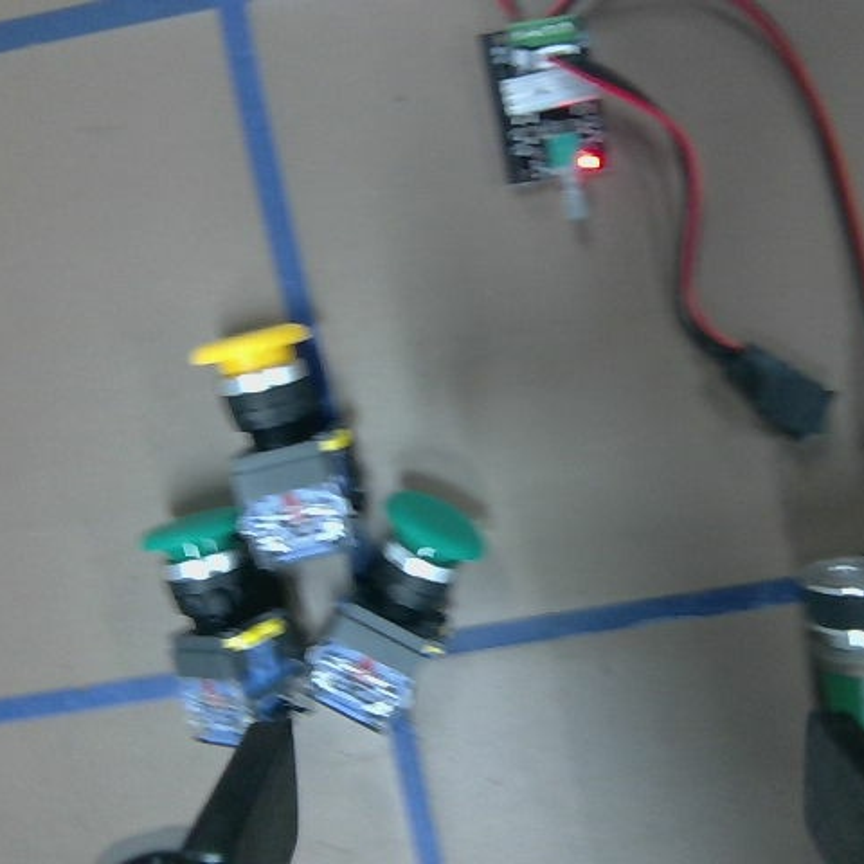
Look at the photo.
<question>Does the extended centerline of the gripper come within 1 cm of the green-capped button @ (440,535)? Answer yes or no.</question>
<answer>No.</answer>
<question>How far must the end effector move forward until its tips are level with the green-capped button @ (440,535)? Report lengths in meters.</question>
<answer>0.120 m.</answer>
